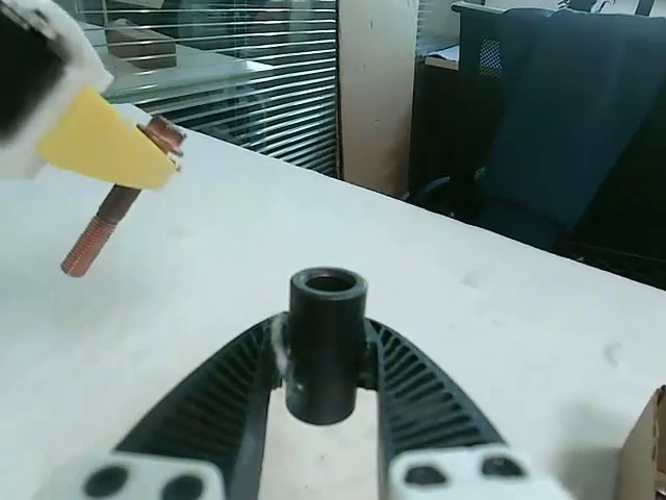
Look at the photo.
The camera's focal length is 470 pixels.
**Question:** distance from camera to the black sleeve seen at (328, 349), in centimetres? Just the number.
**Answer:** 12

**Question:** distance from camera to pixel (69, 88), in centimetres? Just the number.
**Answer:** 12

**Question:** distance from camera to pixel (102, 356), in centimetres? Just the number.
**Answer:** 28

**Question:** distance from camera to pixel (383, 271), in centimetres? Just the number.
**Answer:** 40

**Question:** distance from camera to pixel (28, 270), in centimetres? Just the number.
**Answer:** 35

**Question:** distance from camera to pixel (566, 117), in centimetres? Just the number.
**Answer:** 45

